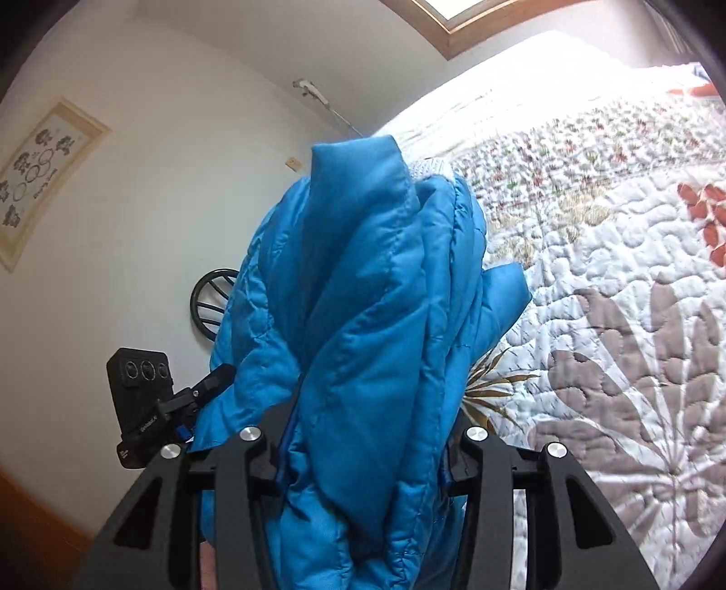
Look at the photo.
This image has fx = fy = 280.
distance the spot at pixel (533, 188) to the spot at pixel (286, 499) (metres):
0.304
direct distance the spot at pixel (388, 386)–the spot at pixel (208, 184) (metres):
1.498
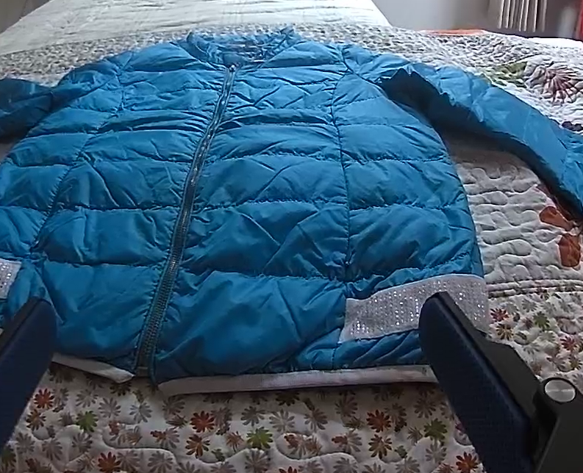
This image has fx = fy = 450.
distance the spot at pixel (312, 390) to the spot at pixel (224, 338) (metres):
0.060
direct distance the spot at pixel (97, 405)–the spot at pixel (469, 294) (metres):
0.236
